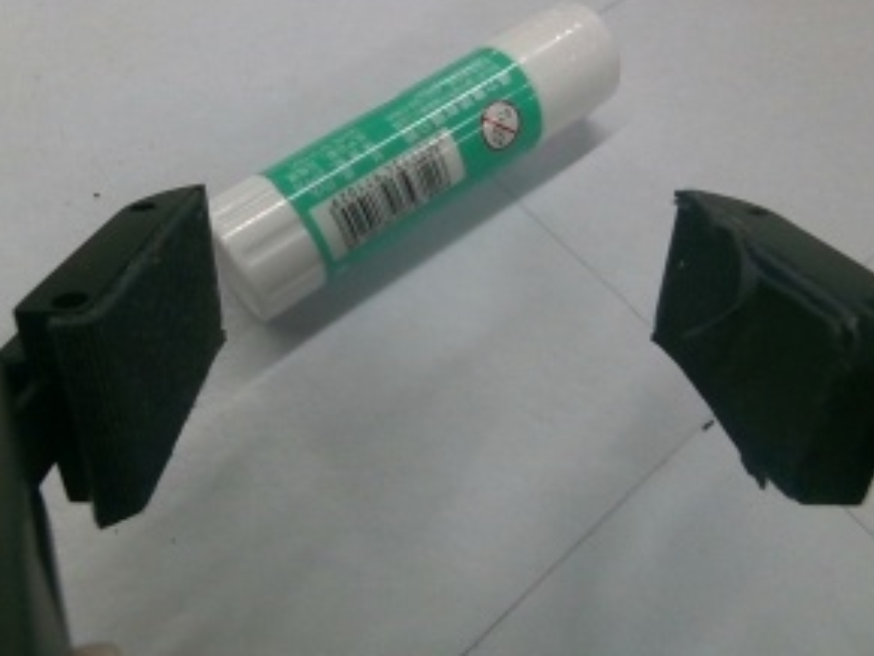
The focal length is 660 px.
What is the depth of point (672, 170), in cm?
15.6
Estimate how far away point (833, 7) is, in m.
0.182
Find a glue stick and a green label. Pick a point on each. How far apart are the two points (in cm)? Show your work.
Glue stick: pixel (355, 188), depth ≈ 12.3 cm
Green label: pixel (437, 137), depth ≈ 12.9 cm
Gap across the image ≈ 1.9 cm
Depth gap = 12.9 − 12.3 = 0.6 cm
Straight-line distance = √(gap across the image² + depth gap²) = √(1.9² + 0.6²) = 2.0 cm
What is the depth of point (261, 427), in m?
0.126
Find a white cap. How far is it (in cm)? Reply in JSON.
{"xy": [557, 43], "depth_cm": 14.1}
